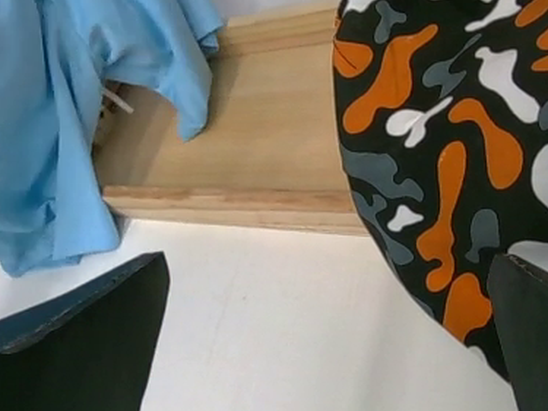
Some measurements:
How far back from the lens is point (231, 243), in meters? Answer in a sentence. Point (231, 243) has a depth from the camera of 0.572 meters.
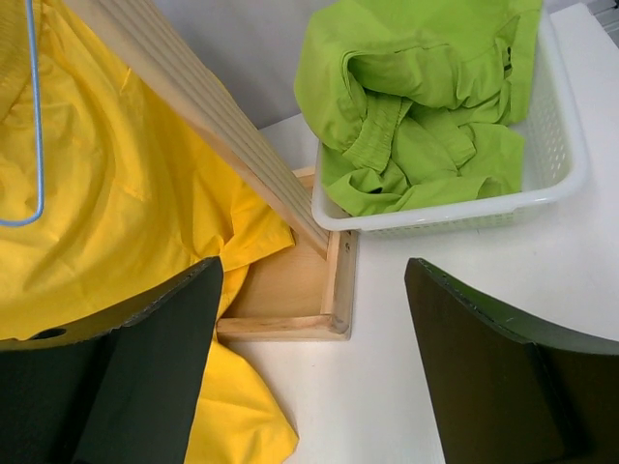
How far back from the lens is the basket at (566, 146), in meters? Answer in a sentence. The basket at (566, 146) has a depth from the camera of 0.358 meters.
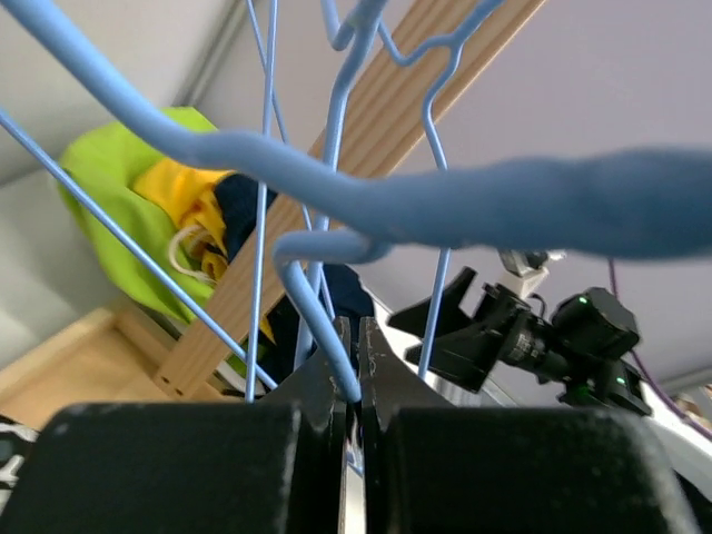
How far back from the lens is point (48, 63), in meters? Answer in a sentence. Point (48, 63) has a depth from the camera of 0.451 meters.
